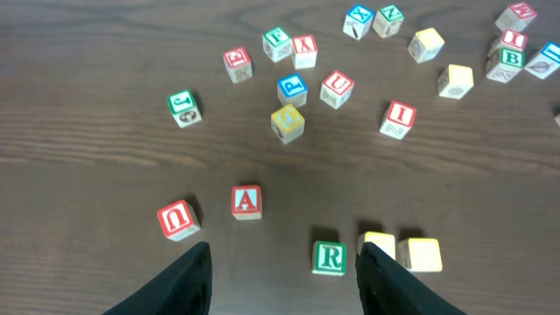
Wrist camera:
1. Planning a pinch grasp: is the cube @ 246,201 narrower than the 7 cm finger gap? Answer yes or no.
Yes.
